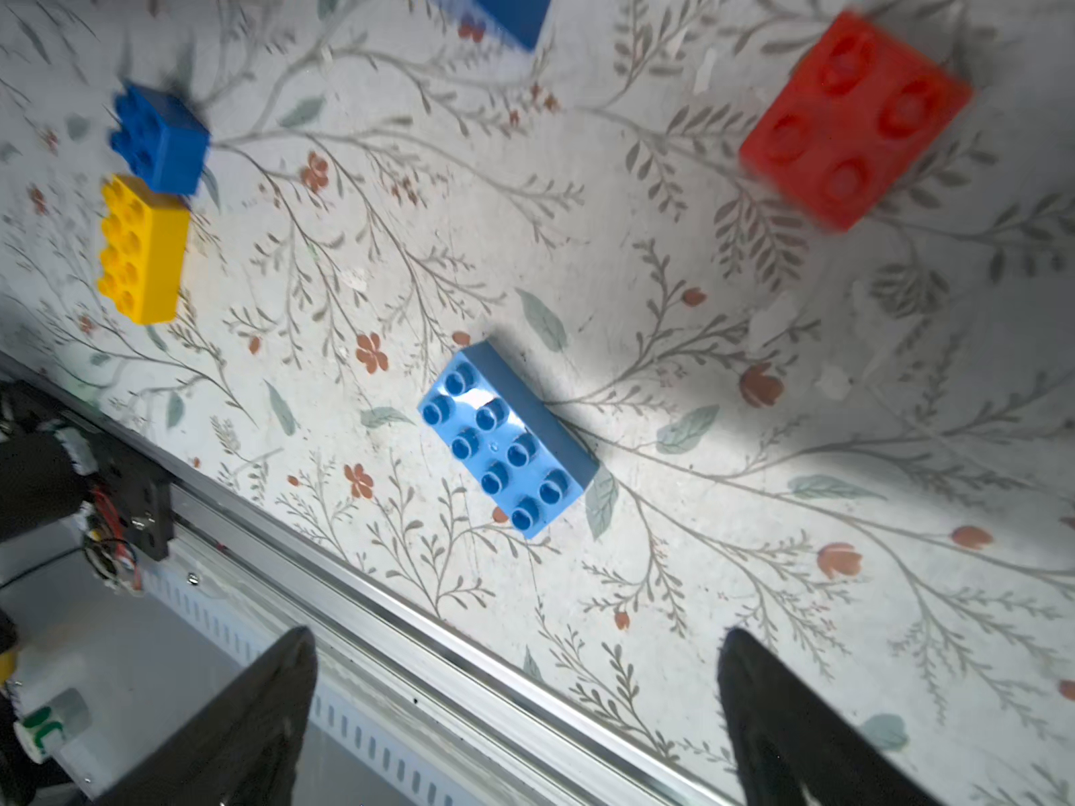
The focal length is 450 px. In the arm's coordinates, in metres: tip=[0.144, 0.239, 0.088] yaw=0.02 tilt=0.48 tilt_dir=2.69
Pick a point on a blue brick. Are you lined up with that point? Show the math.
Blue brick: at (530, 465)
Spot straight below the gripper: (618, 489)
Gap right in the picture ≈ -0.027 m
Gap up in the picture ≈ 0.012 m
Picture right, in the arm's axes = (cos(yaw), sin(yaw)) = (cos(0.02), sin(0.02)) = (1.000, 0.020)
Picture up, in the arm's axes = (-sin(yaw), cos(yaw)) = (-0.020, 1.000)
Move = gap right × picture right + gap up × picture up = -0.027 × (1.000, 0.020) + 0.012 × (-0.020, 1.000) = (-0.027, 0.011) m
Goal = tip + move = (0.144, 0.239) + (-0.027, 0.011) = (0.117, 0.250) m
Length of the move = √((-0.027)² + 0.011²) = 0.029 m
Lined up (within 0.02 m)? 0.029 ≥ 0.02, so no
